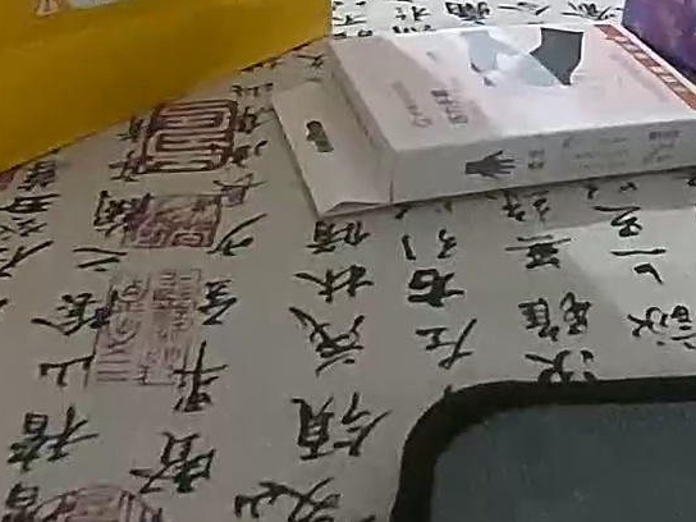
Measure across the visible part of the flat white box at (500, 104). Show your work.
Real span ≈ 15.0 cm
Opposite edges: (284, 133), (681, 81)
Span in pixels = sqrt((681 - 284)^2 + (133 - 81)^2) = 400 px
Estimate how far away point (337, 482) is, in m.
0.224
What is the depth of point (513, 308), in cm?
27.2
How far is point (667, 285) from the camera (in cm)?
27.9
